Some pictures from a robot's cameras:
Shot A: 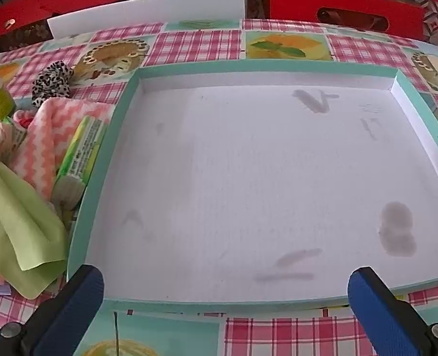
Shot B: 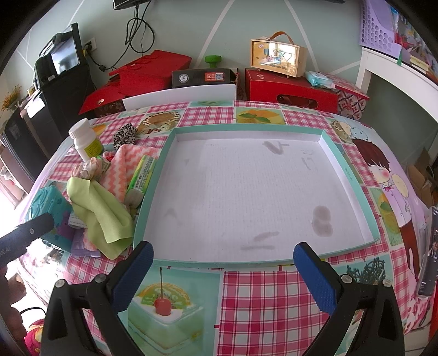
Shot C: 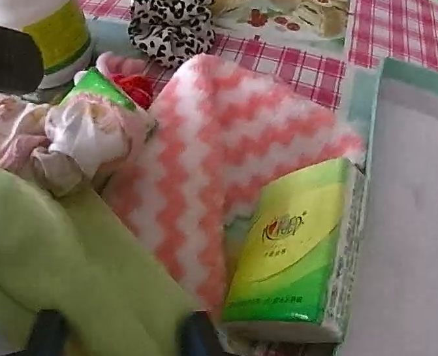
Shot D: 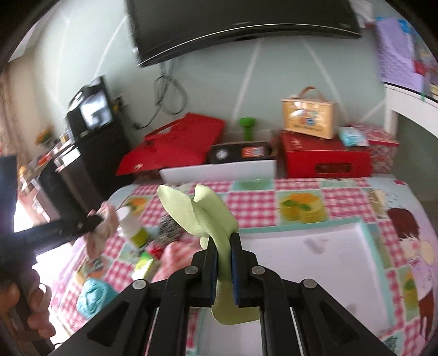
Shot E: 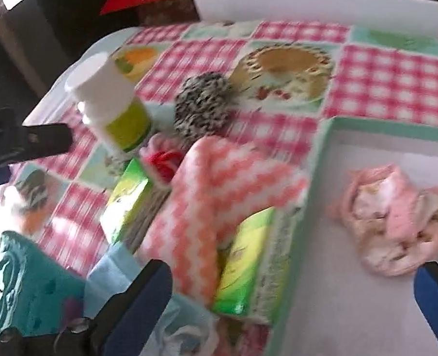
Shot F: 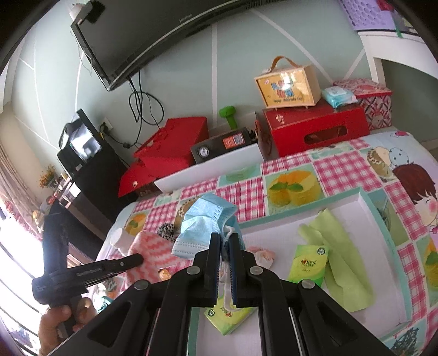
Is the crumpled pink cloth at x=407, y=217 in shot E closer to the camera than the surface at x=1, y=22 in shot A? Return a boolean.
True
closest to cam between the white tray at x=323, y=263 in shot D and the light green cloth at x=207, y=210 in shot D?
The light green cloth.
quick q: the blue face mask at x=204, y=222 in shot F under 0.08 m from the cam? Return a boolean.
False
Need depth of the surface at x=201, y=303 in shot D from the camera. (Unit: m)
0.063 m.
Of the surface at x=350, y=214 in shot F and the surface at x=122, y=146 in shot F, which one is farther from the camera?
The surface at x=122, y=146 in shot F.
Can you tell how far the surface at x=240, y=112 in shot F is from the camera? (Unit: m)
0.667 m.
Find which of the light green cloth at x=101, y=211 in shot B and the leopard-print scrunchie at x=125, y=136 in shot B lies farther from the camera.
The leopard-print scrunchie.
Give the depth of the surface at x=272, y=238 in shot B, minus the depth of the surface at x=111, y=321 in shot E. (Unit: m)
0.105 m.
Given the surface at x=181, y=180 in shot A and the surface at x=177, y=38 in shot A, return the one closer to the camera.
The surface at x=181, y=180 in shot A.
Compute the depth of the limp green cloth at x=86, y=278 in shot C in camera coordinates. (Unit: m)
0.110 m.
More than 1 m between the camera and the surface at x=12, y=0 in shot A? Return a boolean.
False
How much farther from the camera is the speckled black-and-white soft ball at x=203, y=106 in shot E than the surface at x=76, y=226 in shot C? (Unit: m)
0.142 m.
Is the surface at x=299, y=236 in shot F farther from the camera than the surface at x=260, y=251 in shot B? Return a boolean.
True
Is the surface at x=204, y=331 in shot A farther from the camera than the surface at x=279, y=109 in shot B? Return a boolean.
False
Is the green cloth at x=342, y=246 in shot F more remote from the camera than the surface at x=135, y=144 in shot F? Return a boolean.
False
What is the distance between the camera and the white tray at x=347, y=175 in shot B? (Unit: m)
0.208 m.
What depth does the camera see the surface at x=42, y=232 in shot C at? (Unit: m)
0.115 m.
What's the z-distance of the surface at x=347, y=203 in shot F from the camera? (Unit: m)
0.225 m.
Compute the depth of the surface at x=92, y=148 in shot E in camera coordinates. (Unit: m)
0.333 m.
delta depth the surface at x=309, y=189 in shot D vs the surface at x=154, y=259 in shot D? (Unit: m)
0.114 m.
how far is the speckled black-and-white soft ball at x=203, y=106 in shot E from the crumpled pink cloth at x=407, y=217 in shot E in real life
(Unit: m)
0.190 m.
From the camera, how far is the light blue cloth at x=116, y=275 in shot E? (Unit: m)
0.171 m.
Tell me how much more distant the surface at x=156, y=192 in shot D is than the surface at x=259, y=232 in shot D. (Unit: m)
0.226 m.
